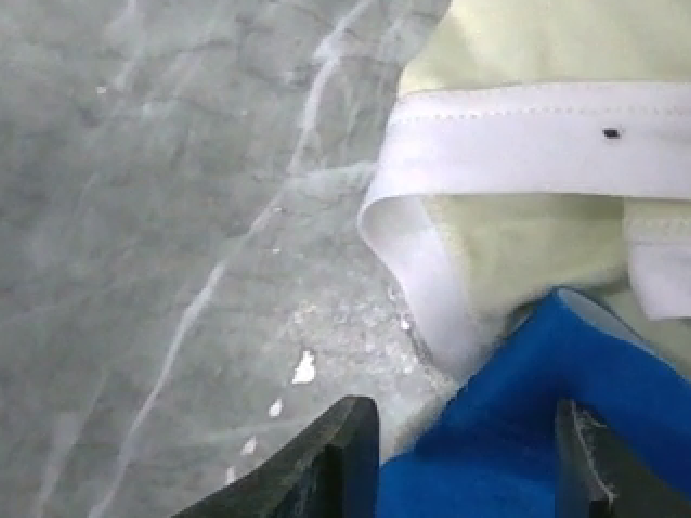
The 3D distance between the spot at pixel <343, 9> and the spot at pixel <310, 363> comes to 6.3 centimeters.
From where the picture was taken, the spot at pixel <343, 9> is about 15.4 centimeters away.
The spot at pixel <209, 193> has a depth from the camera of 17.3 centimeters.
The camera sees the spot at pixel <310, 363> at a depth of 17.5 centimeters.
The nearer to the camera, of the spot at pixel <167, 447> and the spot at pixel <514, 499>, is the spot at pixel <514, 499>.
